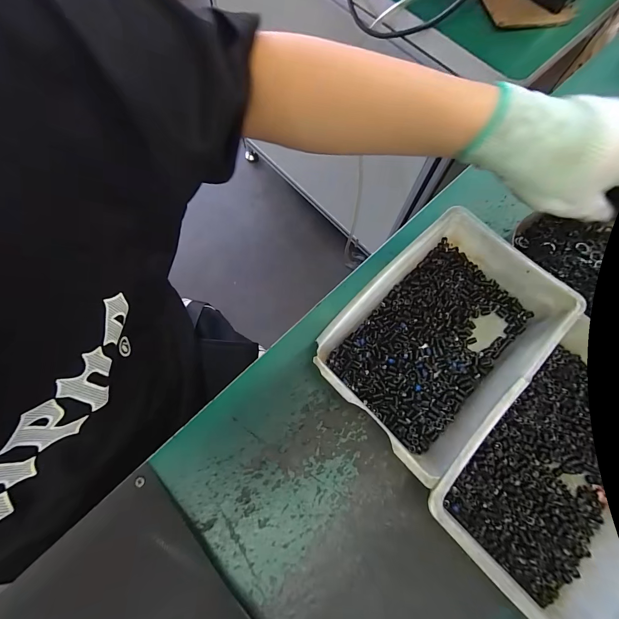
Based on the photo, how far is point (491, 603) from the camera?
9.48 inches

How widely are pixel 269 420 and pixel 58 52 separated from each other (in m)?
0.278

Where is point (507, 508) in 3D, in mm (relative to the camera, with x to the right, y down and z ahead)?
(157, 158, 251)

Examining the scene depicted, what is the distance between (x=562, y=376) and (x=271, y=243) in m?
1.050

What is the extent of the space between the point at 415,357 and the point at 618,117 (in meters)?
0.216

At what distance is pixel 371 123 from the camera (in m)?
0.252

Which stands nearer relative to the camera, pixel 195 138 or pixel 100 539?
pixel 195 138

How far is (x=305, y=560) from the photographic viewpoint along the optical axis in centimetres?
25.5

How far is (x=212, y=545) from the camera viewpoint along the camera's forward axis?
0.257 m

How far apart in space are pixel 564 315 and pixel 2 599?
19.78 inches

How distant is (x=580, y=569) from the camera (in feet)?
0.783

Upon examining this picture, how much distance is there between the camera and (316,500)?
269 millimetres

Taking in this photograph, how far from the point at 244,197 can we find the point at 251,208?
0.044 meters

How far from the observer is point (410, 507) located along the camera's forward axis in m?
0.267

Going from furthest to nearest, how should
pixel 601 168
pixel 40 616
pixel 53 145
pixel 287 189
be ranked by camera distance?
pixel 287 189 → pixel 40 616 → pixel 601 168 → pixel 53 145

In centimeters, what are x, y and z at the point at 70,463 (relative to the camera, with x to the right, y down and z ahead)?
(-19.0, 12.2, 25.1)

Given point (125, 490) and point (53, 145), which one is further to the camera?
point (125, 490)

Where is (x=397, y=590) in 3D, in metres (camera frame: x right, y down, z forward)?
(0.070, 0.224, 0.252)

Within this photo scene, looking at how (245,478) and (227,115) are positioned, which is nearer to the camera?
(227,115)

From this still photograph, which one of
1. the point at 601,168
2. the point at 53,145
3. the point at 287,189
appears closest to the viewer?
the point at 53,145

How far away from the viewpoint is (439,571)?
0.824ft

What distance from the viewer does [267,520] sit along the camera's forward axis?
26.4 centimetres

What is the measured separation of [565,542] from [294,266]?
3.402 feet
